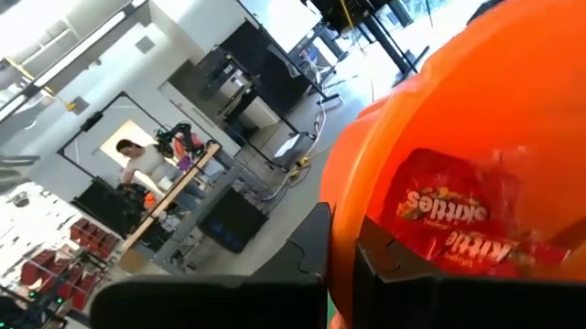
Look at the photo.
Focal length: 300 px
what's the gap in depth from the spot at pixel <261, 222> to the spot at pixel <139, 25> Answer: 0.60 meters.
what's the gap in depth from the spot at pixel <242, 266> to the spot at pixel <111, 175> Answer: 0.69 meters.
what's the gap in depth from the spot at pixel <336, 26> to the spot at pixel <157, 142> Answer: 0.88 meters.
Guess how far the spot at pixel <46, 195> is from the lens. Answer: 3.47 meters.
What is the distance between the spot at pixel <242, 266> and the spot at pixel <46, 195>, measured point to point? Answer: 2.68 meters.
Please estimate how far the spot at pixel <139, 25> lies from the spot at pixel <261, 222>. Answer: 2.75 meters.
